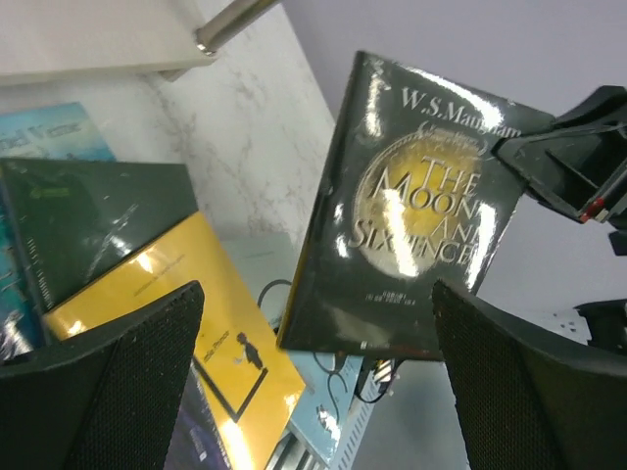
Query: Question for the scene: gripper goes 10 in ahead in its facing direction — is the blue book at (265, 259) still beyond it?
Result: nope
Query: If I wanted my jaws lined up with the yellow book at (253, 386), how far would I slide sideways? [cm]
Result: left by 5.8 cm
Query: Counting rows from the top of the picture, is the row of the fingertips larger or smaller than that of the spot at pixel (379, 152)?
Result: larger
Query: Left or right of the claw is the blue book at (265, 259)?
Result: left
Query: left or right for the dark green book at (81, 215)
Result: left
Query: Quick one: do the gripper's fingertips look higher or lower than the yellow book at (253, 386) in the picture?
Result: higher
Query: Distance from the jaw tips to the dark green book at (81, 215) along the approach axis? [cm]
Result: around 10.2 cm
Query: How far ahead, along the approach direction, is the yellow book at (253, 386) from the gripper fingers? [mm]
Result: around 35 mm
